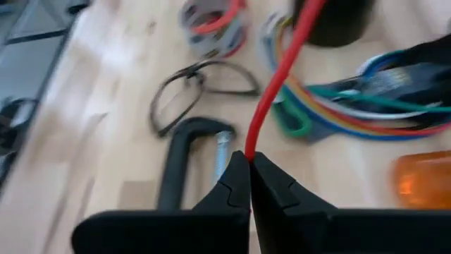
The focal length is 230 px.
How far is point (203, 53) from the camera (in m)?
0.326
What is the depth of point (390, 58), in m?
0.255
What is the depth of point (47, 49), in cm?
177.3
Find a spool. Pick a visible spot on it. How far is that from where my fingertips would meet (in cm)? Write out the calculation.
Where the fingertips would meet: at (246, 163), depth ~ 10.9 cm
Spool: at (218, 31), depth ~ 29.2 cm
Ahead = object depth - fingertip depth = 29.2 - 10.9 = 18.3 cm
Right of the fingertips ~ -1.8 cm
Down from the fingertips ~ -13.9 cm
Total distance = sqrt(ahead**2 + right**2 + down**2) = sqrt(18.3**2 + (-1.8)**2 + (-13.9)**2) = 23.1 cm
